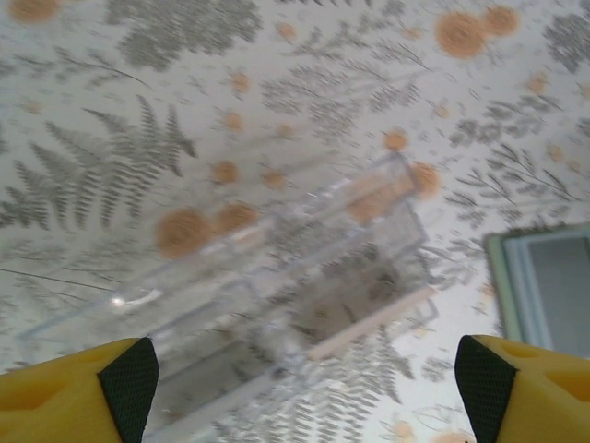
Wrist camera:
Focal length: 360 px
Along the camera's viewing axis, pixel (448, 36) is 31 cm out.
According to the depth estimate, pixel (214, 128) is 29 cm from the camera.
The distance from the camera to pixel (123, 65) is 29 cm.
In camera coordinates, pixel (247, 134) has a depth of 29 cm.
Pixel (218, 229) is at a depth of 27 cm.
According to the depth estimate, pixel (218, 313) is 26 cm from the camera.
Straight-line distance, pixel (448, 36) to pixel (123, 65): 28 cm.
